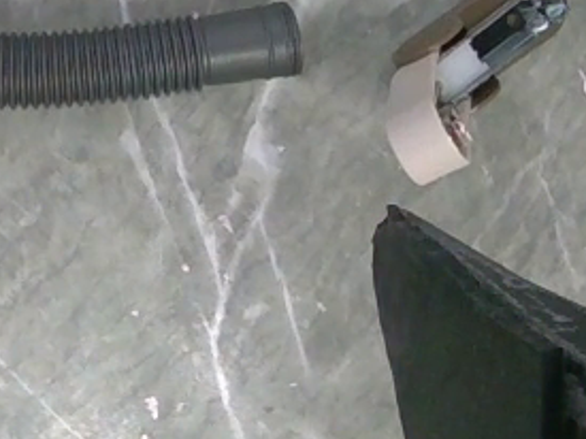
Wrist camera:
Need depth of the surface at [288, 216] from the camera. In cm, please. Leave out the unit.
32.5
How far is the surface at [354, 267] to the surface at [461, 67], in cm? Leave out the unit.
7.9
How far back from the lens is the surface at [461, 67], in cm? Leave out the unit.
31.2
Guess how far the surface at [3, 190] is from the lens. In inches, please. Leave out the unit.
11.6
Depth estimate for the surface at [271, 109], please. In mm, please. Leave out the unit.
317
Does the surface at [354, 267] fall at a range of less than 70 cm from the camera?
Yes
